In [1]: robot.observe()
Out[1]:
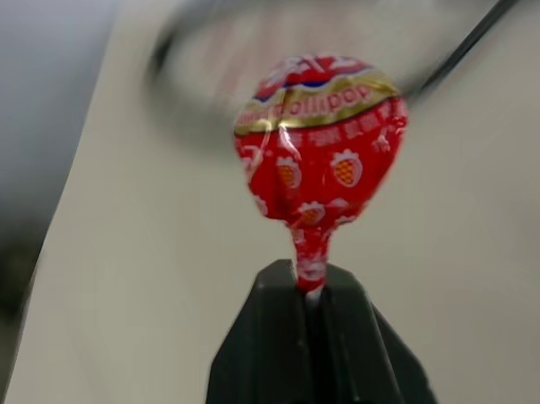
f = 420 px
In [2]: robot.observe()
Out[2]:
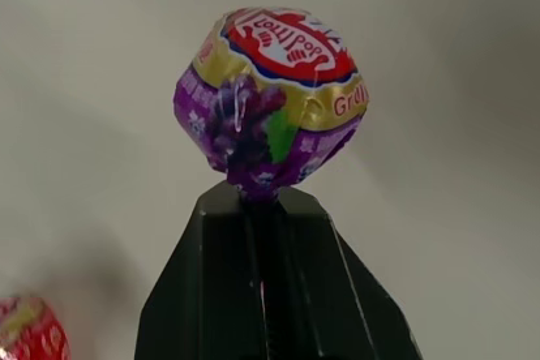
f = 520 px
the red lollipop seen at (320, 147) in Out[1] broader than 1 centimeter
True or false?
true
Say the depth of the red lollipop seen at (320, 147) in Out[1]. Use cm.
7.2 centimeters
